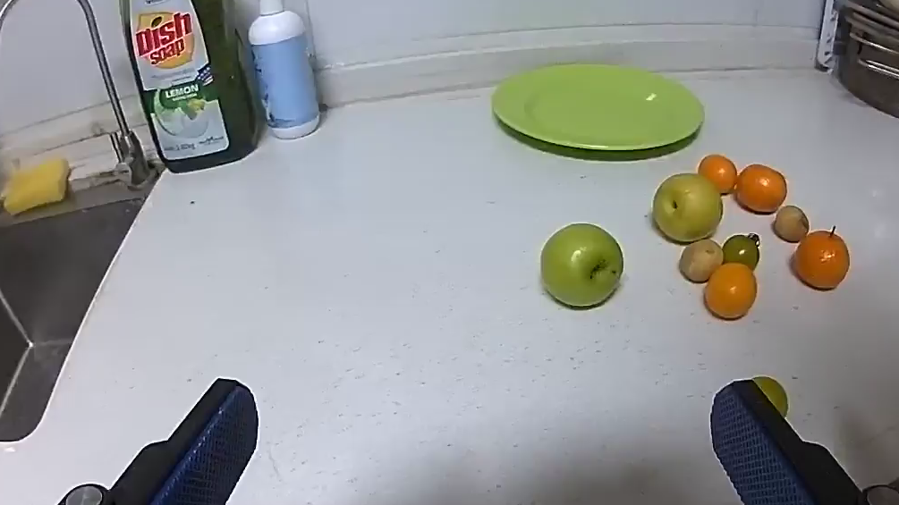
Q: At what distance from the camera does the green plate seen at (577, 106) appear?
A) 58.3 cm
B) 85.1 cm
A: A
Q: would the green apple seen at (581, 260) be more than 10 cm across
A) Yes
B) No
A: B
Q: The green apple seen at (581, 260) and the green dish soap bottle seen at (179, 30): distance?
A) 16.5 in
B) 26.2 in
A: A
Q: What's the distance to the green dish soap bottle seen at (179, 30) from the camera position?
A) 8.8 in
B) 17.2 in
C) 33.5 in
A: B
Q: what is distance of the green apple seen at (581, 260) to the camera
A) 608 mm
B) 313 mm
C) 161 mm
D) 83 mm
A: B
